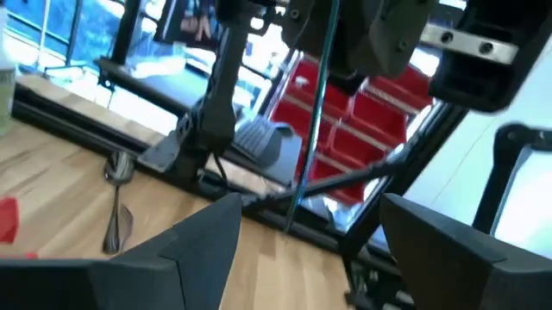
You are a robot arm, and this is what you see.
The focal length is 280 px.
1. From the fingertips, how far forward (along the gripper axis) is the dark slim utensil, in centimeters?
about 33.1 cm
